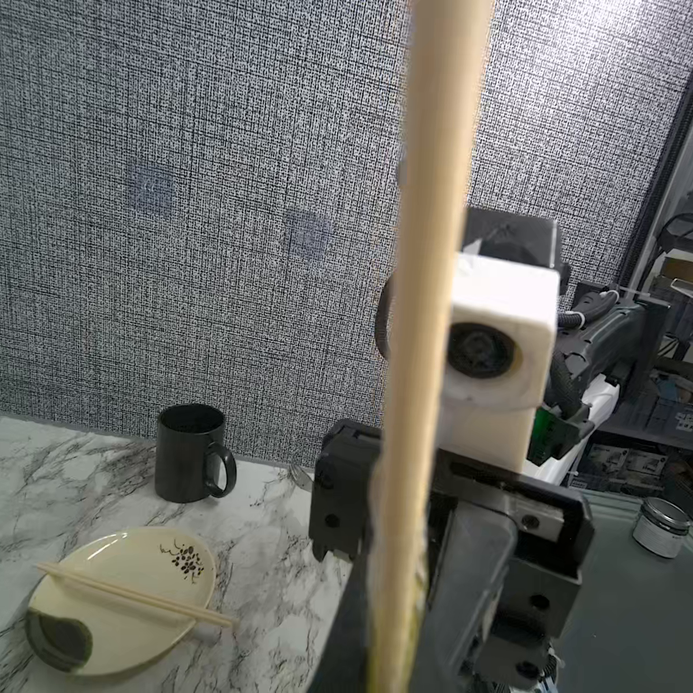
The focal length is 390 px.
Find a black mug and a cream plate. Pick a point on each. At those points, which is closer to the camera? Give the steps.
Black mug: at (193, 460), depth ≈ 48.0 cm
Cream plate: at (155, 559), depth ≈ 40.1 cm
Compare the depths: 40.1 < 48.0
Closer: cream plate
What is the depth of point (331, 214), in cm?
58.1
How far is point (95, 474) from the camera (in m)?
0.49
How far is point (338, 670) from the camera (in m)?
0.06
